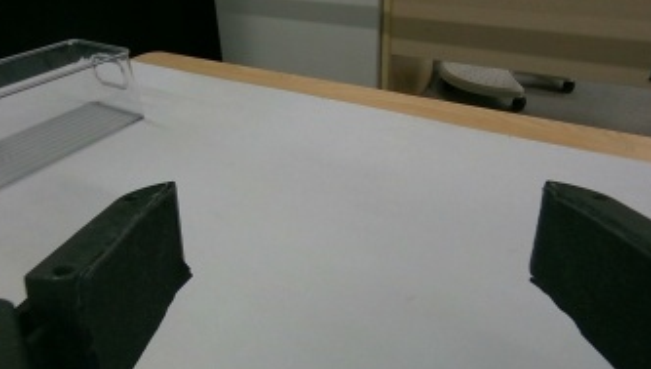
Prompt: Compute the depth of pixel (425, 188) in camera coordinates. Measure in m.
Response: I'd say 0.330 meters.

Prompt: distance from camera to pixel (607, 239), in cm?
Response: About 7.5 centimeters from the camera.

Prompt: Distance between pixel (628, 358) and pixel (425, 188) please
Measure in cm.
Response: Around 26.1 centimeters, point to point.

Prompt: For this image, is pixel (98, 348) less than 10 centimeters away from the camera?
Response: yes

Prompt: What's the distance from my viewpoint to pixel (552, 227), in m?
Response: Roughly 0.089 meters.

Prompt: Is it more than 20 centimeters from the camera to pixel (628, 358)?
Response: no

